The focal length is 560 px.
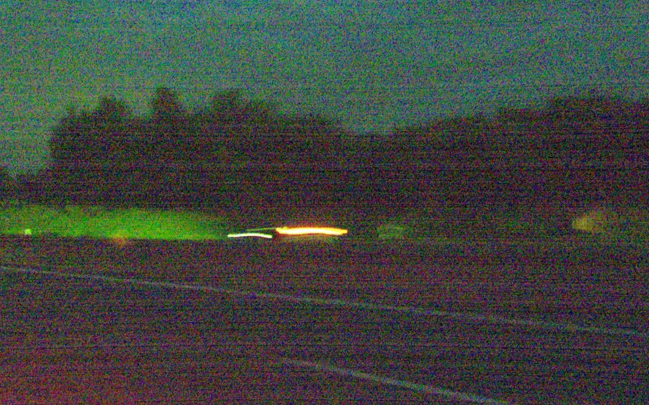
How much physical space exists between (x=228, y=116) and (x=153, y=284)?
37.4m

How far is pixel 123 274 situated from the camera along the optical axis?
16077 millimetres

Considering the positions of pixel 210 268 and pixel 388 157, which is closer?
pixel 210 268

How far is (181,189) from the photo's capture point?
58836 millimetres

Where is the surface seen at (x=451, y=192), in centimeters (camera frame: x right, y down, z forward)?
(864, -64, 3896)

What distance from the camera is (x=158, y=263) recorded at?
51.0ft

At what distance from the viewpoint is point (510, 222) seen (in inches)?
1298

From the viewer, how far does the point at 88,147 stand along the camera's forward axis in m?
66.5

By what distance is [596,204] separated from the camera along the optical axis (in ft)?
103

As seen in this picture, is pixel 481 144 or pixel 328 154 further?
pixel 328 154

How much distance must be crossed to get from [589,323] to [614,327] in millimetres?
335

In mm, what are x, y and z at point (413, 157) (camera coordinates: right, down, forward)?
(6243, -3146, 40485)

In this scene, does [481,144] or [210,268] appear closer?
[210,268]

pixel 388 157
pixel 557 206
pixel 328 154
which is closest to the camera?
pixel 557 206

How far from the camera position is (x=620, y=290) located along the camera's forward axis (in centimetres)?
847

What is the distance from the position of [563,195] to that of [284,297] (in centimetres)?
2704

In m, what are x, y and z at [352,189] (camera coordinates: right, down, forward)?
(2.06, -0.97, 42.40)

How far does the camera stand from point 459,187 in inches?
1545

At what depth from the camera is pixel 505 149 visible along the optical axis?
3268 centimetres

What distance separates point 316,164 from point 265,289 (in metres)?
35.6

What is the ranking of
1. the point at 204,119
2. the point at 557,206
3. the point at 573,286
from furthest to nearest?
1. the point at 204,119
2. the point at 557,206
3. the point at 573,286

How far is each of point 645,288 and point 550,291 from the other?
4.18ft

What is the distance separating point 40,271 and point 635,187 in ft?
97.2
